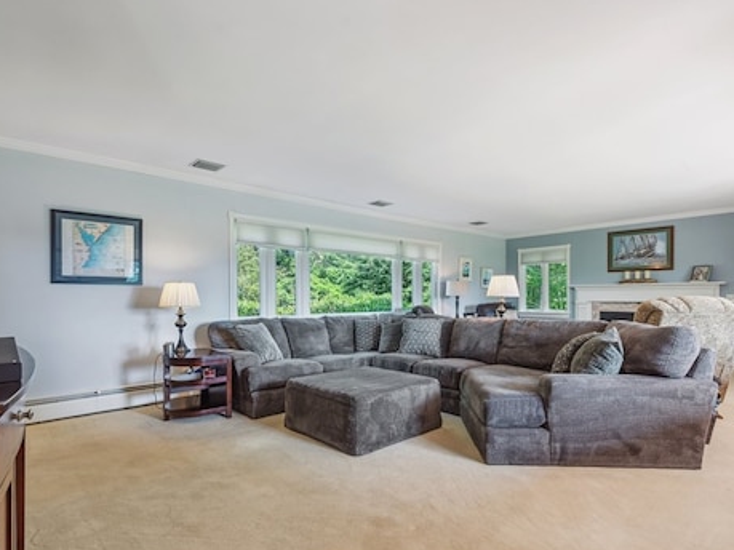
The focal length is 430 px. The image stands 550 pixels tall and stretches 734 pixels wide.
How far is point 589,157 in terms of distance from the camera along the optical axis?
3.99 metres

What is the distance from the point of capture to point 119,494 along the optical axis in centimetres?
228

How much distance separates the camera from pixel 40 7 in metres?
2.01

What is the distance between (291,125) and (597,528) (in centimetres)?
312

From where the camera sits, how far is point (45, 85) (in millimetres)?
2717

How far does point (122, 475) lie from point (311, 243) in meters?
3.55

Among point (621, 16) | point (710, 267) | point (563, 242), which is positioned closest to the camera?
point (621, 16)

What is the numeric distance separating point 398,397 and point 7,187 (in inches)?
140

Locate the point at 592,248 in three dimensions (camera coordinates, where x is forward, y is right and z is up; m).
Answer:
(7.59, 3.98, 0.45)

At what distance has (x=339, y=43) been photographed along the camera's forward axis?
227cm

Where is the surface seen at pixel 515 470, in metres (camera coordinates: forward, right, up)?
(2.54, 0.90, -1.18)

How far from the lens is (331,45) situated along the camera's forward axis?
7.48ft

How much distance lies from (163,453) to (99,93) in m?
2.36

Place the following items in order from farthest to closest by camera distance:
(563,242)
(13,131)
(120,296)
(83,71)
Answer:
(563,242) → (120,296) → (13,131) → (83,71)

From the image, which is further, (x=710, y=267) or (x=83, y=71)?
(x=710, y=267)

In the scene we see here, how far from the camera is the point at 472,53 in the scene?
2.33m

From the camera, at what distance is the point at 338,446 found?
2.89 metres

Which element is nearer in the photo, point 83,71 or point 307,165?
point 83,71

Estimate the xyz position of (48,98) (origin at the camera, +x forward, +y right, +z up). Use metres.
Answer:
(2.89, -2.04, 1.13)

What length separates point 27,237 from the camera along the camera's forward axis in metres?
3.67

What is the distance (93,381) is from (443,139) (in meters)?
3.72

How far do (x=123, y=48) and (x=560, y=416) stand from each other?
126 inches

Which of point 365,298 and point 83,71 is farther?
point 365,298
